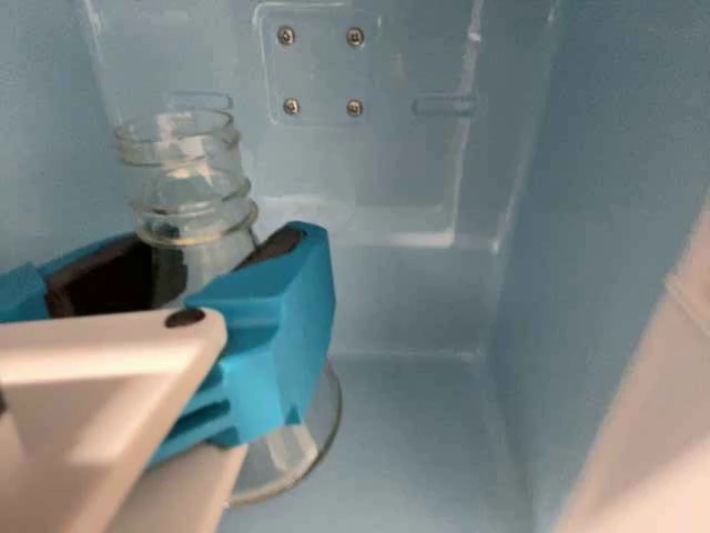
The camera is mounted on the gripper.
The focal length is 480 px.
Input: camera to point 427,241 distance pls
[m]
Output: 0.222 meters
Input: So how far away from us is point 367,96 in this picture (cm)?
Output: 19.7 centimeters
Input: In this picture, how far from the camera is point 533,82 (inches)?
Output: 7.4 inches
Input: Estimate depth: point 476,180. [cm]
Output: 20.9 centimeters
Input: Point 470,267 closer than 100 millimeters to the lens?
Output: nope
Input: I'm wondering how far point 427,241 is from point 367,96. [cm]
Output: 6.9 centimeters
